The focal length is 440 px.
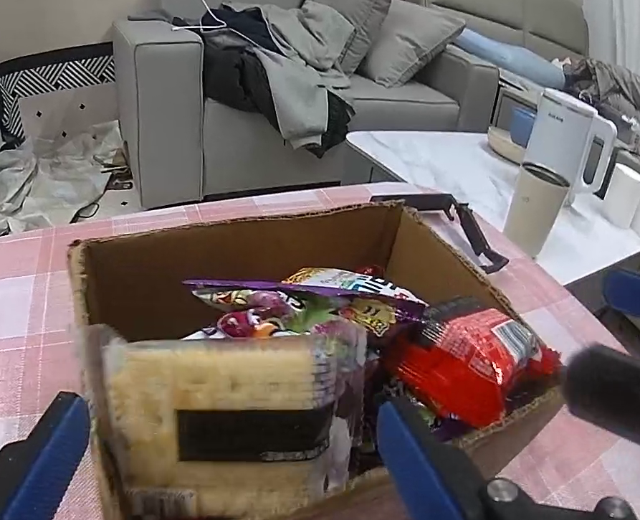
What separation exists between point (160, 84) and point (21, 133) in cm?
112.2

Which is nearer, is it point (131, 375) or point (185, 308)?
point (131, 375)

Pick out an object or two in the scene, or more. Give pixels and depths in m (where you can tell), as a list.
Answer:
- red noodle packet [469,361]
- white kettle [562,139]: 1.019 m
- purple candy bag [268,318]
- clear cracker packet [218,419]

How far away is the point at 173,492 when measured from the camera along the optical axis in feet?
0.442

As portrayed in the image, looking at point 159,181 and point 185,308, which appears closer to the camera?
point 185,308

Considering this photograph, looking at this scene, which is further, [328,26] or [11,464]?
[328,26]

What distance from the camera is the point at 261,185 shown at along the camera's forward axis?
5.399ft

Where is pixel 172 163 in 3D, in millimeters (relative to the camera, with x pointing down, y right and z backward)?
(-349, -514, -1473)

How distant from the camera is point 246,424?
136mm

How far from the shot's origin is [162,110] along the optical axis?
1351 mm

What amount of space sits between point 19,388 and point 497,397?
343 mm

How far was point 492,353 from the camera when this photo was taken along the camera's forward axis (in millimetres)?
184

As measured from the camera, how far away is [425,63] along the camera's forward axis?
197.4cm

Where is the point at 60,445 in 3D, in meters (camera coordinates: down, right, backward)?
(0.044, -0.059, -0.083)

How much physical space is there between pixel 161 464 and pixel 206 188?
151.3 centimetres

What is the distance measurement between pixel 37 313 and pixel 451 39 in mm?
2191

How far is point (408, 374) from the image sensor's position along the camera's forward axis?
8.12 inches

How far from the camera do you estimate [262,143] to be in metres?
1.551
